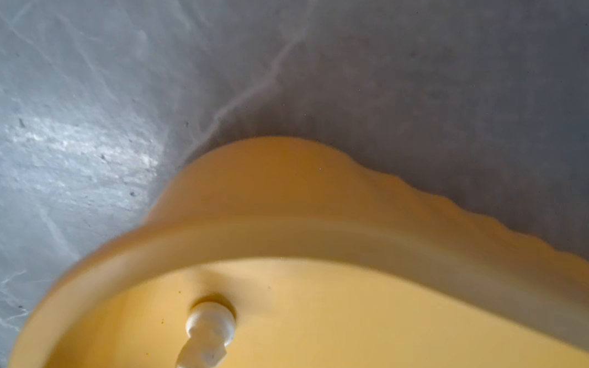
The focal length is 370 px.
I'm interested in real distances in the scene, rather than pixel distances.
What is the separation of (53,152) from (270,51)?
0.070m

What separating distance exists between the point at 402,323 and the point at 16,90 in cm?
14.2

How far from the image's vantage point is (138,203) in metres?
0.115

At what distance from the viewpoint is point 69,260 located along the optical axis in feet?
0.399

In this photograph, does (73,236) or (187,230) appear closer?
(187,230)

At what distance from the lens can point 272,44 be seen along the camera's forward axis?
3.92 inches

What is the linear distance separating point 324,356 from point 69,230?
10.4 centimetres

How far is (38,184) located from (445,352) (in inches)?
6.08

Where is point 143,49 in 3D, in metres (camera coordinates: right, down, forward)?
(-0.040, -0.033, 0.097)

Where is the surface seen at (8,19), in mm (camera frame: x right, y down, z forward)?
(-74, -40, 91)

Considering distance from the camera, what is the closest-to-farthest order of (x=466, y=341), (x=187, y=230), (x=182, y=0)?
(x=187, y=230), (x=182, y=0), (x=466, y=341)

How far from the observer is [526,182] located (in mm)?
122

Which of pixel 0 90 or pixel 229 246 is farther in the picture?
pixel 0 90

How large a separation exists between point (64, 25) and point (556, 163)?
0.140 metres

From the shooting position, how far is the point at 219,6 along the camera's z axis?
0.311 ft

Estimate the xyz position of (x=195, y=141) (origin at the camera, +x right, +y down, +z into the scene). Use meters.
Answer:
(-0.030, -0.011, 0.108)

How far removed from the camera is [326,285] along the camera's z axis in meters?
0.128

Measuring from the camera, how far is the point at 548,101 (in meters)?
0.112

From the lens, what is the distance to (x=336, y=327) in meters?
0.136

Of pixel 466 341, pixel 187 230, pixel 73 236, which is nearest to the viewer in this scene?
pixel 187 230

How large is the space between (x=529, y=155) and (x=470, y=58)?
3.4 centimetres

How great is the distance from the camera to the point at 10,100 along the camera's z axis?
98 millimetres

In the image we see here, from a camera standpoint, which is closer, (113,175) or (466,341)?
(113,175)
